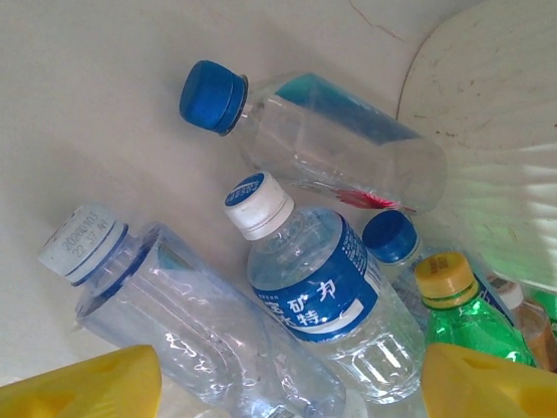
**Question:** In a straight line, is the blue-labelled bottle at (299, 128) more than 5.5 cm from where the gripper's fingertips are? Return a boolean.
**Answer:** True

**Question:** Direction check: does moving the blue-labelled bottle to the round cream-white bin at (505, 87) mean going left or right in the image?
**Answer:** right

